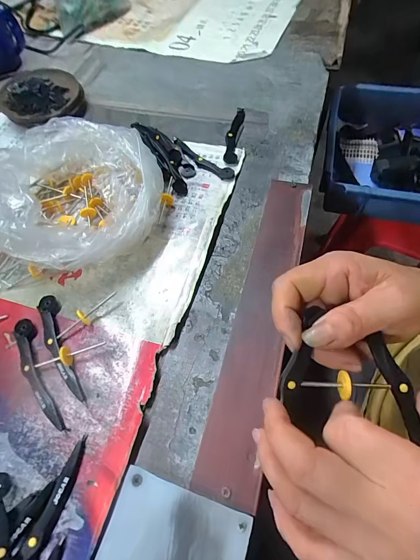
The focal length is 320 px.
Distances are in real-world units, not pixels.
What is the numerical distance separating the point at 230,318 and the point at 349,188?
0.334 m

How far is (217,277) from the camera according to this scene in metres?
0.323

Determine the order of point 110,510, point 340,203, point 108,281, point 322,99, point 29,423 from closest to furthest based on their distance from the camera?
point 110,510, point 29,423, point 108,281, point 322,99, point 340,203

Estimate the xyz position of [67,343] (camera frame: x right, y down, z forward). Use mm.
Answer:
(-134, 60, 296)

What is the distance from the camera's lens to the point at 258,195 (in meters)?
0.372

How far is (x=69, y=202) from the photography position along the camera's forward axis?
1.253ft

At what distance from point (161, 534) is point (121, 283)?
211mm

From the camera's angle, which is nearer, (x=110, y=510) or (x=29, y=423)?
(x=110, y=510)

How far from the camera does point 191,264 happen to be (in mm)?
326

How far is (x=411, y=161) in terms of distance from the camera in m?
0.554

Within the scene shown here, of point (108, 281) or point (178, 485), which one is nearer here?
point (178, 485)

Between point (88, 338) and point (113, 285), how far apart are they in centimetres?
5.9

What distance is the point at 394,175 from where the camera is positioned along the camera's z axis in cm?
55.4

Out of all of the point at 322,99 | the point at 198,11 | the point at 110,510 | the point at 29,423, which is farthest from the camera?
the point at 198,11

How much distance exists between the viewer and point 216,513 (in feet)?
0.723

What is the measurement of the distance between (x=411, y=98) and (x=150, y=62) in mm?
483

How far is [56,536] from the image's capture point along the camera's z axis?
0.224 meters

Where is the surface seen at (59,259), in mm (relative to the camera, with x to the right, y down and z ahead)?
(-138, -19, 289)

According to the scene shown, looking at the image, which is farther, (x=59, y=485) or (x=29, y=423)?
(x=29, y=423)

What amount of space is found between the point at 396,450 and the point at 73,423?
23.3cm

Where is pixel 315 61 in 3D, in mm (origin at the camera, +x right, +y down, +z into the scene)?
(171, -354, 511)

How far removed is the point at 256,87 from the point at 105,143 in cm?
26.5

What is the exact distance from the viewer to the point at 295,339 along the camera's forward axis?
0.621ft
